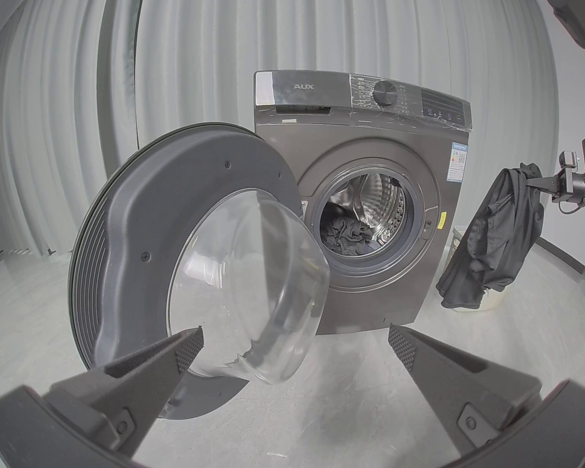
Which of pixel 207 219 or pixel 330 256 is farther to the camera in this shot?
pixel 330 256

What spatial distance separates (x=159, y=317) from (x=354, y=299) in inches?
23.55

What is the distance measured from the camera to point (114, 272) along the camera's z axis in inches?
4.78

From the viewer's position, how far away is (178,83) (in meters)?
0.74

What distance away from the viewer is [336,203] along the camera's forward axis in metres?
0.79

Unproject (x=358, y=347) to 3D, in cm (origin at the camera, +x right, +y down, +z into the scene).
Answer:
(25.0, 43.1, 66.9)

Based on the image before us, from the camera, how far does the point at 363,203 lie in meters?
0.80

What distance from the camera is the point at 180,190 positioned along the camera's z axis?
0.16 m

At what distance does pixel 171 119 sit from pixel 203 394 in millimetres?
1125

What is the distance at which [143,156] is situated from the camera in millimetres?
136

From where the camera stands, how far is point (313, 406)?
480mm

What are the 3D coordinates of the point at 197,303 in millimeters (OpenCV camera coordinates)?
(-101, 74, 191)

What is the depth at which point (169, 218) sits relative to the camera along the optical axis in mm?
156

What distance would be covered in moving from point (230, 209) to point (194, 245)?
0.06 meters

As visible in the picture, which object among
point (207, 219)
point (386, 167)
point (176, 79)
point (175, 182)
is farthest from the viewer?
point (176, 79)

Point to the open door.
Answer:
[192,243]

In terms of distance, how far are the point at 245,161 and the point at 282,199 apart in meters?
0.13

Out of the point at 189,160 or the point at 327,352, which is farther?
the point at 327,352
